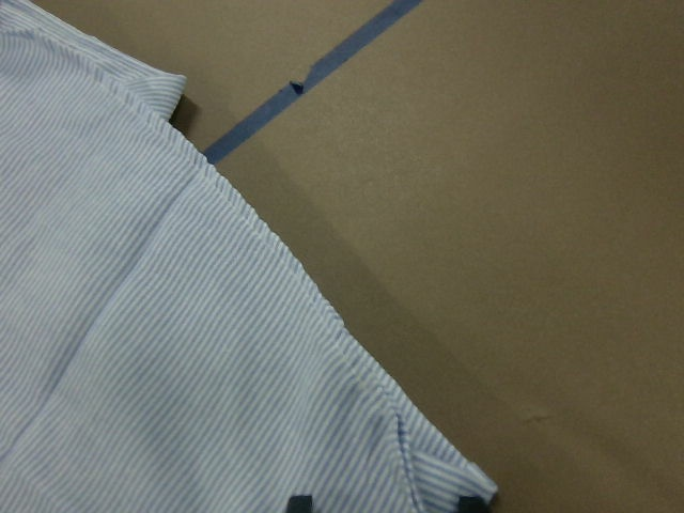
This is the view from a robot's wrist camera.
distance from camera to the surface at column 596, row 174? About 18.0 cm
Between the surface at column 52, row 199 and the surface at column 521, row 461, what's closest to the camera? The surface at column 521, row 461
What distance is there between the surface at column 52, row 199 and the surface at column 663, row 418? About 23.9 cm
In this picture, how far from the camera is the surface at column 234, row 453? About 16.5 cm
